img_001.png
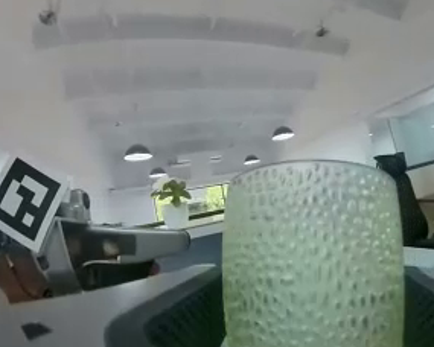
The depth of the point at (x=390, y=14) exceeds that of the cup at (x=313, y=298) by 2.3 metres.
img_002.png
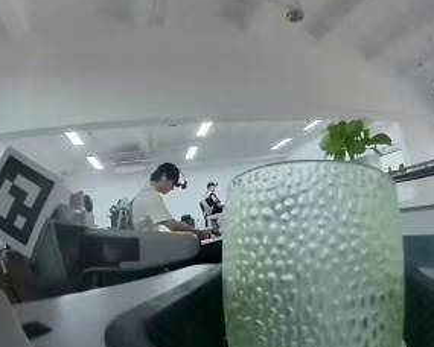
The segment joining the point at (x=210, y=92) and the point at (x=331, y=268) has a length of 3.3 metres.
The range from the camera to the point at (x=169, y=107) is 3.0 metres.
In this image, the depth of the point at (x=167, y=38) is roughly 3.0 metres.
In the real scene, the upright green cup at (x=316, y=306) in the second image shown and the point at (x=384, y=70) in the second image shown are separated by 5.5 metres, point to point.
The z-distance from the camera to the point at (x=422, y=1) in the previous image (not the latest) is 1.9 metres.
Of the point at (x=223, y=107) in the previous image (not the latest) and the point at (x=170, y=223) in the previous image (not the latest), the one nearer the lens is the point at (x=170, y=223) in the previous image (not the latest).
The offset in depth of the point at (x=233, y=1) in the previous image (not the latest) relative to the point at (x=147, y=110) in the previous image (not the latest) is -2.3 metres.
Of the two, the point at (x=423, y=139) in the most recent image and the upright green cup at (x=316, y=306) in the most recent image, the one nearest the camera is the upright green cup at (x=316, y=306) in the most recent image.
